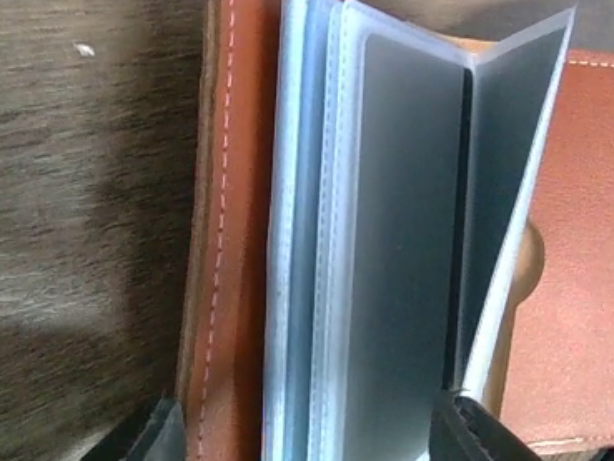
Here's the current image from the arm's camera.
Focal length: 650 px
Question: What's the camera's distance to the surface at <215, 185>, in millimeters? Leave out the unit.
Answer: 95

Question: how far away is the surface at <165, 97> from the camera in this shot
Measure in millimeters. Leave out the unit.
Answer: 105

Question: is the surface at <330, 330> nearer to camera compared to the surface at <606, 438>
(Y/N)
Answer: Y

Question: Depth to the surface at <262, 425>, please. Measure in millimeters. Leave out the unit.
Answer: 105

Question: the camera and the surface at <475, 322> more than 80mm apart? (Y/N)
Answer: Y

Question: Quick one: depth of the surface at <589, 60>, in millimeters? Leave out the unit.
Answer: 156

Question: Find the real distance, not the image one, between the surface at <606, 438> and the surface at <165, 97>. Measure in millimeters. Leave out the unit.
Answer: 148

